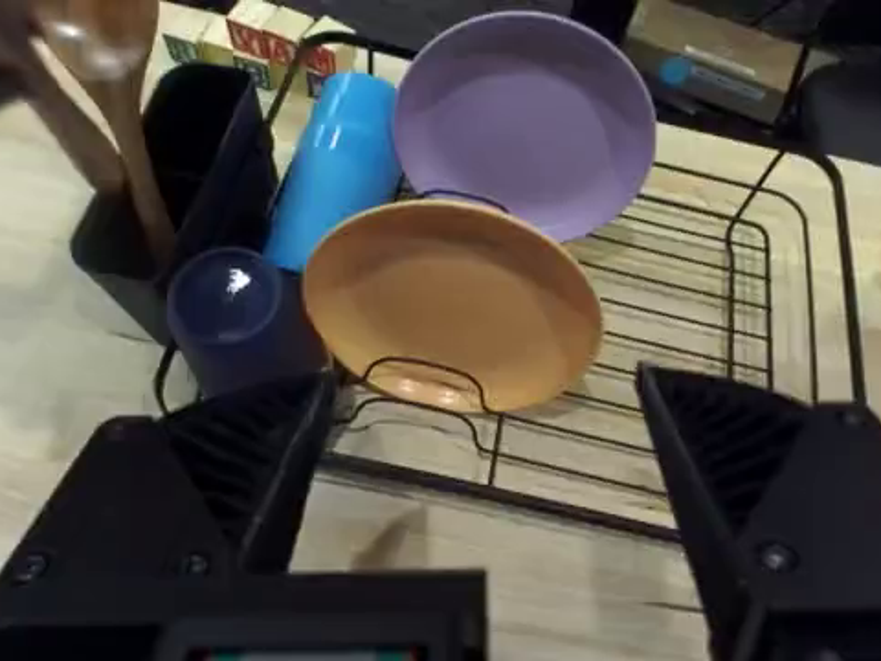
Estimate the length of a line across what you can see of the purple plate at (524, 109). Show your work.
Real size ≈ 17.1 cm
Edge pixels: (406, 74), (652, 161)
Apparent size = √((652 − 406)² + (161 − 74)²) = 261 px
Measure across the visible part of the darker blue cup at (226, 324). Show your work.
Real size ≈ 5.9 cm
Edge pixels: (177, 343), (300, 297)
Apparent size = √((300 − 177)² + (343 − 297)²) = 131 px
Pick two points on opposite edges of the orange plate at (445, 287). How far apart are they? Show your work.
Real size ≈ 17.0 cm
Edge pixels: (311, 260), (600, 338)
Apparent size = √((600 − 311)² + (338 − 260)²) = 299 px
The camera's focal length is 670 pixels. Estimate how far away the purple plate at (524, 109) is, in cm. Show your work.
Depth = focal length × real size ÷ apparent size = 670 × 17.1 ÷ 261 = 43.9 cm
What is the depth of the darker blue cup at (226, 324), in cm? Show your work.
Depth = focal length × real size ÷ apparent size = 670 × 5.9 ÷ 131 = 30.2 cm
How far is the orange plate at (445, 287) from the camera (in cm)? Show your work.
Depth = focal length × real size ÷ apparent size = 670 × 17.0 ÷ 299 = 38.1 cm
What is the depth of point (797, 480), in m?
0.126
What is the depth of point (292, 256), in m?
0.422
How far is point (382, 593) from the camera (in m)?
0.098
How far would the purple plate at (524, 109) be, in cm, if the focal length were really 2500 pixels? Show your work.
Depth = focal length × real size ÷ apparent size = 2500 × 17.1 ÷ 261 = 163.8 cm
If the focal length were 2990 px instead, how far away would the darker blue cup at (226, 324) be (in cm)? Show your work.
Depth = focal length × real size ÷ apparent size = 2990 × 5.9 ÷ 131 = 134.7 cm
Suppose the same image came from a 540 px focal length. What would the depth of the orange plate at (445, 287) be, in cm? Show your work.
Depth = focal length × real size ÷ apparent size = 540 × 17.0 ÷ 299 = 30.7 cm
